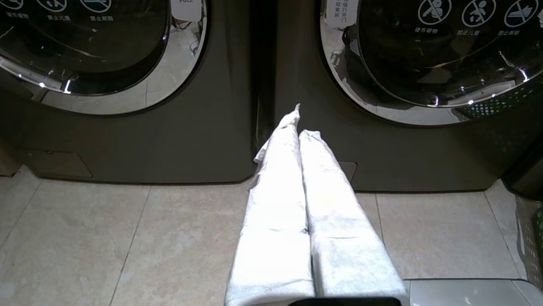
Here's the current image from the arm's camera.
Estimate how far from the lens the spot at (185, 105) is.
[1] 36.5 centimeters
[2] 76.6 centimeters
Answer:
2
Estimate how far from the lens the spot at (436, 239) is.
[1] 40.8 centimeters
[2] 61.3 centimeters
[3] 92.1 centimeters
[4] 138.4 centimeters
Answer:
3
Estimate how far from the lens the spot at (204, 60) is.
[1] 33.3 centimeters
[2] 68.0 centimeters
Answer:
2
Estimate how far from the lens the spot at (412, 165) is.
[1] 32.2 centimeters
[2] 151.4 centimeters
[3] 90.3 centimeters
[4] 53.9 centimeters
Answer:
3
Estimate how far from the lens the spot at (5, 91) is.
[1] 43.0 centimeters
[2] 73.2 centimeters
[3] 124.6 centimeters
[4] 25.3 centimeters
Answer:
2
